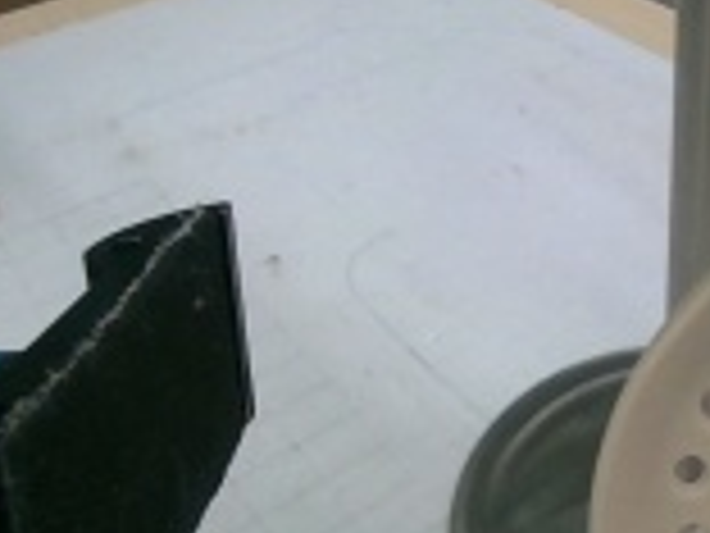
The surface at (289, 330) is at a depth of 15.6 inches.
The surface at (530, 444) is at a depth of 12.8 inches.
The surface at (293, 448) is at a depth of 13.7 inches.
